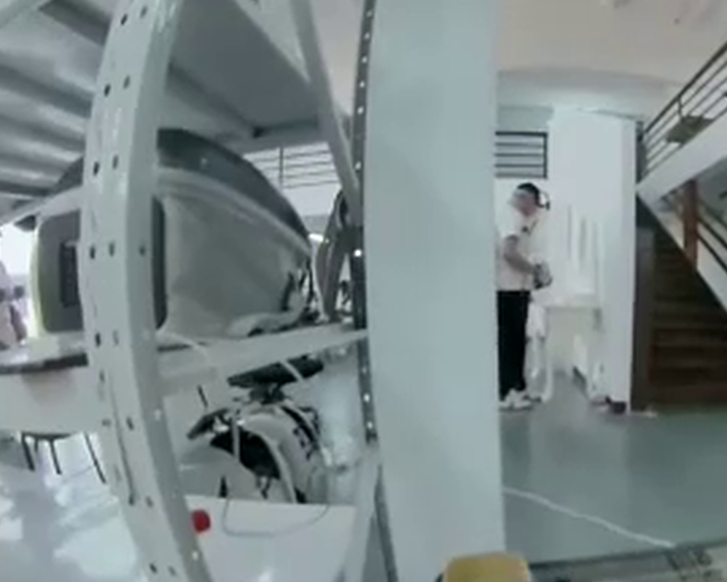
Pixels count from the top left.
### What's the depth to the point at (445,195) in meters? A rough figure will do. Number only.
0.67

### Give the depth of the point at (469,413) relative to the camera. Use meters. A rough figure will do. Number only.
0.65

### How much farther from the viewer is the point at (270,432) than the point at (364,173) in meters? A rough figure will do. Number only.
0.67

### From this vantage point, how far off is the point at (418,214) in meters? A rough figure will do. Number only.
0.68

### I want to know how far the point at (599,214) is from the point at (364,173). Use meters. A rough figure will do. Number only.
2.86

